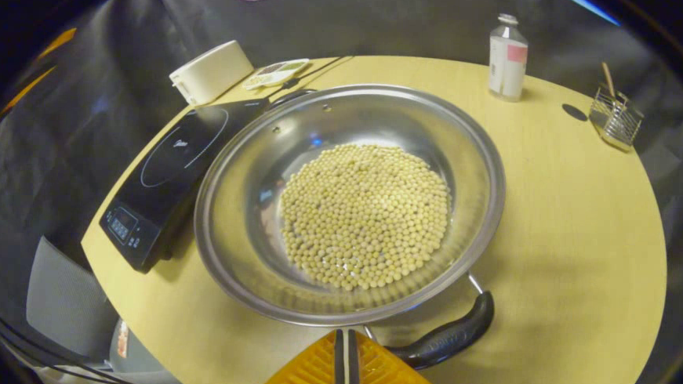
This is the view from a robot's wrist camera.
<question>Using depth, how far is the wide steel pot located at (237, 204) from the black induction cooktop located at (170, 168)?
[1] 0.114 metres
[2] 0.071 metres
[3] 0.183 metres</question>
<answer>[3]</answer>
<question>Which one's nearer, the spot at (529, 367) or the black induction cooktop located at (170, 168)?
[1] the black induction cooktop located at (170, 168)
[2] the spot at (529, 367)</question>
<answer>[2]</answer>
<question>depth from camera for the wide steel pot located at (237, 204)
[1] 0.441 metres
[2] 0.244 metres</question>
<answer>[2]</answer>
